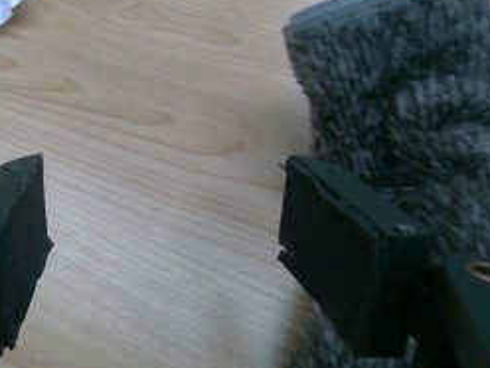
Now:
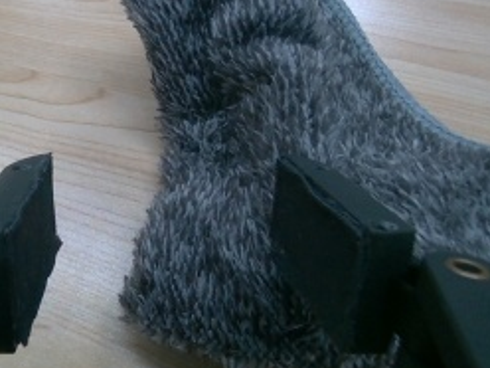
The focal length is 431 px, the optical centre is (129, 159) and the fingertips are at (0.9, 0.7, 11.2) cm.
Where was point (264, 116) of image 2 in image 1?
[465, 212]
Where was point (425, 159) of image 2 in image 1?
out of view
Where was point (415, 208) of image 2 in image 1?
out of view
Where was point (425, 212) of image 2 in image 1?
out of view
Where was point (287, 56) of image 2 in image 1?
out of view
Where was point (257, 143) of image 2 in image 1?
[455, 240]
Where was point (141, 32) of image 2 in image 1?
[313, 99]
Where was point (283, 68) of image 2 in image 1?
out of view
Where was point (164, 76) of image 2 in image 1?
[334, 147]
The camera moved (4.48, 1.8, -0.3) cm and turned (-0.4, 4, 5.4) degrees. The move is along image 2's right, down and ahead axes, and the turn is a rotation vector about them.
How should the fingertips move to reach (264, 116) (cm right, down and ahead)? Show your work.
Match in image 1: (465, 212)
Lens distortion: small
With the camera's turn undone = (465, 212) rotated by (0.4, -4, -5.4) degrees = (422, 178)
Disparity in x = 422 - 264 = 158 px
Pixels from centre = 422 - 129 = 293 px
Depth = (focal length · move right - pixels from centre · move ahead) / disparity = (431 · 4.48 - 293 · (-0.3)) / 158 = (1930.88 - (-87.9)) / 158 = 2018.78 / 158 = 12.8 cm
Right of the camera = (x - centre x) · depth / focal length = (264 - 129) · 12.8 / 431 = 4.0 cm
Down from the camera = (y - centre y) · depth / focal length = (116 - 159) · 12.8 / 431 = -1.3 cm
Offset = (right, down, depth) - fingertips = (4.0, -1.3, 12.8) - (0.9, 0.7, 11.2) = (3.1, -2.0, 1.6) cm
Between the fingers? no
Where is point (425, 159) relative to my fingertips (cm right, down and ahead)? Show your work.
Match in image 1: out of view, so can't triangulate
Depth ≈ 13.2 cm
Right of the camera = (x - centre x) · depth / focal length = (425 - 129) · 13.2 / 431 = 9.1 cm
Down from the camera = (y - centre y) · depth / focal length = (159 - 159) · 13.2 / 431 = 0.0 cm
Offset = (right, down, depth) - fingertips = (9.1, 0.0, 13.2) - (0.9, 0.7, 11.2) = (8.2, -0.7, 2.0) cm
Between the fingers? no
